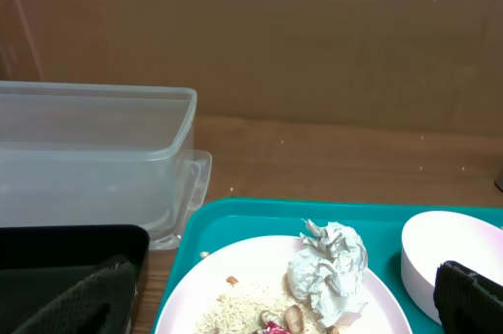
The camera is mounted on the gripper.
If you covered the left half of this photo with your hand, would most of the foil ball at 328,268 still be visible? Format: JSON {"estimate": "yes"}
If you guide a person sharing the camera's view toward the bowl at 475,253 by clock directions, with 12 straight ahead, is it closer to 9 o'clock or 3 o'clock? Format: JSON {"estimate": "3 o'clock"}
